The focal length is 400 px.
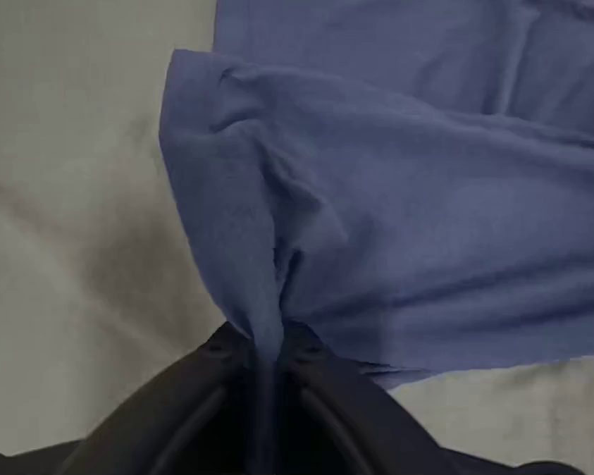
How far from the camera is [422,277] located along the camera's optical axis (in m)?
0.172

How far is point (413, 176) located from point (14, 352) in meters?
0.203

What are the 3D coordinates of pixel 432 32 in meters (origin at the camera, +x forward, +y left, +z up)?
(0.224, -0.090, 0.127)

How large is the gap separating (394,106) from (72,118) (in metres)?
0.171

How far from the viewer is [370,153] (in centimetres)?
18.4

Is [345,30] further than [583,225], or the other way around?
[345,30]

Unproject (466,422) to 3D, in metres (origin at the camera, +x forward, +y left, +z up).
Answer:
(0.168, -0.079, -0.089)

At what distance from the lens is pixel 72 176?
6.94 inches

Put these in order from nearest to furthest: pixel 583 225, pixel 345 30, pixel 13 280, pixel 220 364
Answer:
pixel 220 364
pixel 13 280
pixel 583 225
pixel 345 30

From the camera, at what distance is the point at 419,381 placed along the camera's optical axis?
0.551 ft

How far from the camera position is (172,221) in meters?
0.177

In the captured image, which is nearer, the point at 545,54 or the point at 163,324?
the point at 163,324

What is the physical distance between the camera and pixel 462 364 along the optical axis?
0.551 feet

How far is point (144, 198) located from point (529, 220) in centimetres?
19.3

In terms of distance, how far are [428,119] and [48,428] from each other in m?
0.229

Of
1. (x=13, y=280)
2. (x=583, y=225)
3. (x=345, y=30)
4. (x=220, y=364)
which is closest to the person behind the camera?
(x=220, y=364)

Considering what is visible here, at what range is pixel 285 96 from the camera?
186mm

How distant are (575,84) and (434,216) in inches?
6.56

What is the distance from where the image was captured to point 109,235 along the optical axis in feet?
0.562

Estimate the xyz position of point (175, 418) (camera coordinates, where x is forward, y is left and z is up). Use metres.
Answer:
(0.070, 0.022, -0.035)

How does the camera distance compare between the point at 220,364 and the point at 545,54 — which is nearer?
the point at 220,364

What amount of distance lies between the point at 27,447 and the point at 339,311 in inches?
5.97

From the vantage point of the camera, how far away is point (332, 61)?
20.8cm
